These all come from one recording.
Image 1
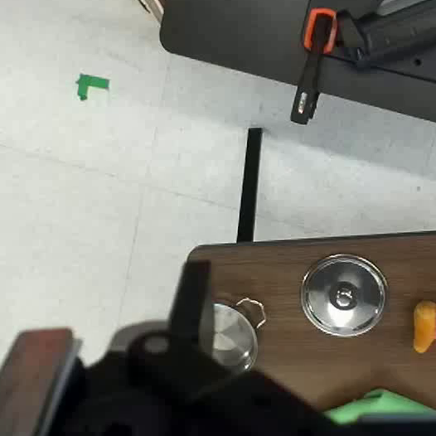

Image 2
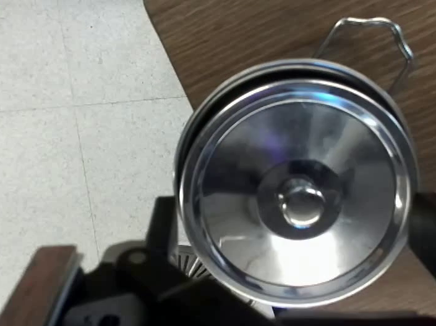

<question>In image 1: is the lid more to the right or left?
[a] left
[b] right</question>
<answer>b</answer>
